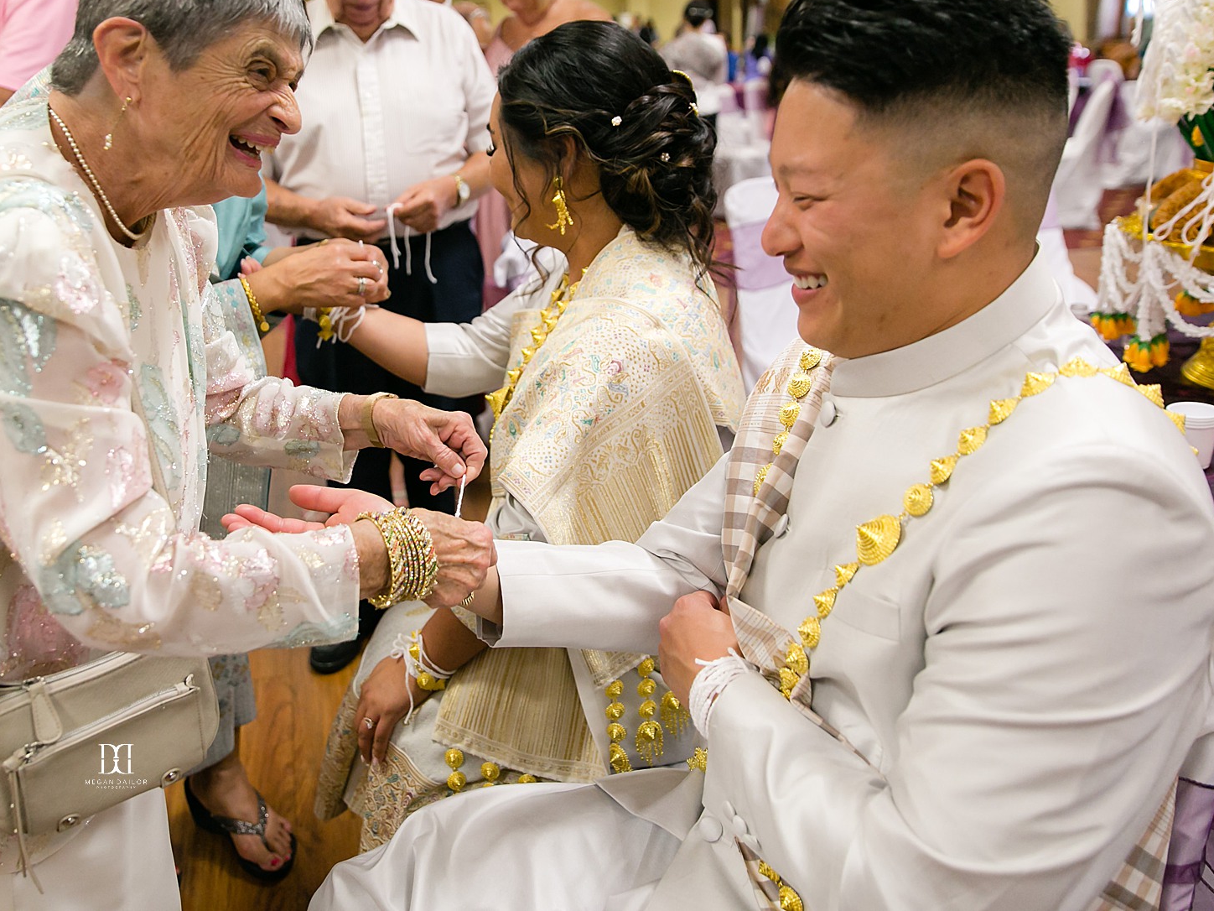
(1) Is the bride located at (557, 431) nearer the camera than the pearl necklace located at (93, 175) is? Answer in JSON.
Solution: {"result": false}
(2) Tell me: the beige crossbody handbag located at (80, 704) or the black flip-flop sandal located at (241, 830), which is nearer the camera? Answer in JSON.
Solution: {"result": "beige crossbody handbag"}
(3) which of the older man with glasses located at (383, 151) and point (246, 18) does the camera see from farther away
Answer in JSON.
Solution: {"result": "older man with glasses located at (383, 151)"}
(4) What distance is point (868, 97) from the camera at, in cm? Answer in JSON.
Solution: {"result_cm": 99.9}
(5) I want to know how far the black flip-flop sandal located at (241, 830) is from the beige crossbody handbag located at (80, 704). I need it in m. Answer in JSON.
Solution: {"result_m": 0.856}
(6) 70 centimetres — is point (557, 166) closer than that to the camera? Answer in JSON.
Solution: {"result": false}
